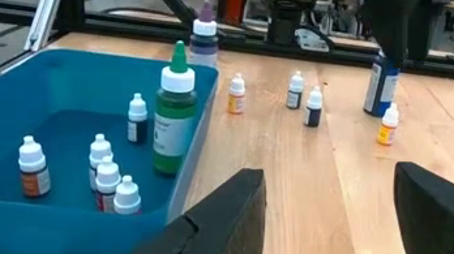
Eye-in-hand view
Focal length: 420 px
- Putting the small white-capped bottle at pixel (31,156) into the spot the taller green bottle at pixel (176,95) currently occupies means moving it which way in the image, left or right?
= right
- Would the tiny orange bottle at pixel (390,116) need a longer hook than the small white-capped bottle at pixel (31,156) to pull it in to the camera?
= yes
- Suppose the small white-capped bottle at pixel (31,156) and the tiny orange bottle at pixel (390,116) were shifted, keeping their distances from the camera, so it looked straight through both. Which would be in front, the tiny orange bottle at pixel (390,116) or the small white-capped bottle at pixel (31,156)?
= the small white-capped bottle
- In a horizontally flipped copy of this photo, which side would the tiny orange bottle at pixel (390,116) be on compared with the small white-capped bottle at pixel (31,156), right or left?
= left
- If this image loads line by line from the bottom up, which of the small white-capped bottle at pixel (31,156) or the tiny orange bottle at pixel (390,116) appears on screen first?
= the small white-capped bottle
- Would a robot be mistaken if it reported that the taller green bottle at pixel (176,95) appears right of the tiny orange bottle at pixel (390,116) in the camera image?
= yes
